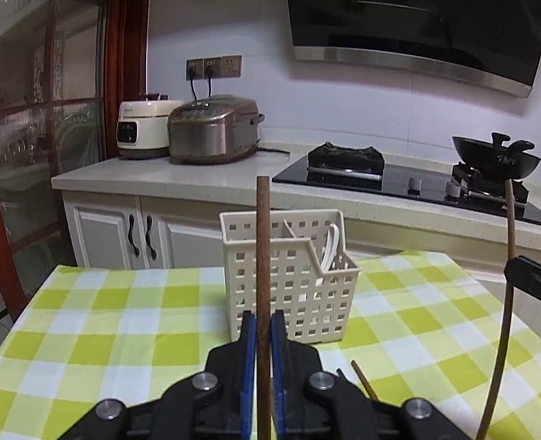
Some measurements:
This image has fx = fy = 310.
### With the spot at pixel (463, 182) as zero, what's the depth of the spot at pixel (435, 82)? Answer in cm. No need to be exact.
About 20 cm.

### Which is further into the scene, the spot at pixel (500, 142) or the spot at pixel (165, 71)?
The spot at pixel (165, 71).

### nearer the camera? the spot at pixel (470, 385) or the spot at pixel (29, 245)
The spot at pixel (470, 385).

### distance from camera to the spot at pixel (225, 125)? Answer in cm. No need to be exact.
About 92 cm.

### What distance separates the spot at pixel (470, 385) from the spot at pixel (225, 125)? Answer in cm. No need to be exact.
About 88 cm.

